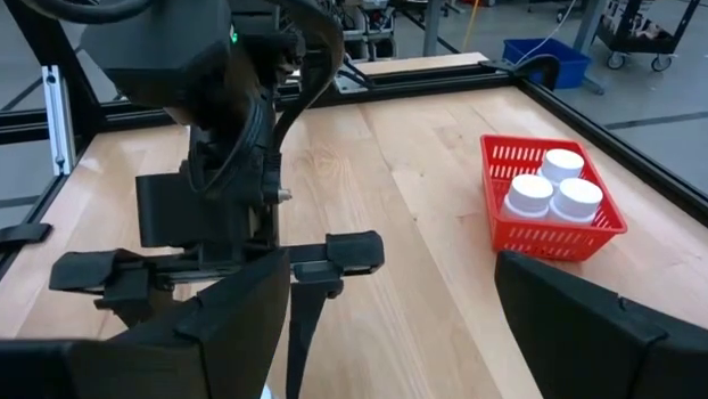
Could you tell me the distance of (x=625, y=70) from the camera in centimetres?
291.3

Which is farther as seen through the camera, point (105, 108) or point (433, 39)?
point (433, 39)

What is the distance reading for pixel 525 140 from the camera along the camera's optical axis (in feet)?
1.401

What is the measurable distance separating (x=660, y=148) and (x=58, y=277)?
2.652 m

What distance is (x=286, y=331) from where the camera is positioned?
306 mm

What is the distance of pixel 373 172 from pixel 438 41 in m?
3.230

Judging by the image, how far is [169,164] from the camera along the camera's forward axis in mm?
506

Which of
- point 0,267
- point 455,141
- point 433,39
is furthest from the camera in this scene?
point 433,39

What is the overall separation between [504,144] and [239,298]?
421 millimetres

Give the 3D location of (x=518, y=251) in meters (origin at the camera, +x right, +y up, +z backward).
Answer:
(0.160, -0.050, -0.355)

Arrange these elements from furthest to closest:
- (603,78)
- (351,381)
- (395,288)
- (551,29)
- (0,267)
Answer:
(551,29) > (603,78) > (0,267) > (395,288) > (351,381)

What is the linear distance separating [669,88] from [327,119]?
3160 mm

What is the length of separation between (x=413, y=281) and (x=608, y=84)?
312.5 cm

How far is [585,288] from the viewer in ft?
0.251

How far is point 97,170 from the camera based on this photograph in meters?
0.501

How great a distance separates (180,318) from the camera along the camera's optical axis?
6.5cm

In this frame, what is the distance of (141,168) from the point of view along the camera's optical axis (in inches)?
19.79

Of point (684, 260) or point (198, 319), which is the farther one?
point (684, 260)

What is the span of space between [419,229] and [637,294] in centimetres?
20.7

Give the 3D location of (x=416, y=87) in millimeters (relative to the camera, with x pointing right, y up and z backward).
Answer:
(109, 197, -644)

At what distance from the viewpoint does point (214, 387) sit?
0.063 meters

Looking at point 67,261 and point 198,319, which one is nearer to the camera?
point 198,319

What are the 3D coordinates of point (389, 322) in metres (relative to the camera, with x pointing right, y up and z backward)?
(0.031, -0.105, -0.314)
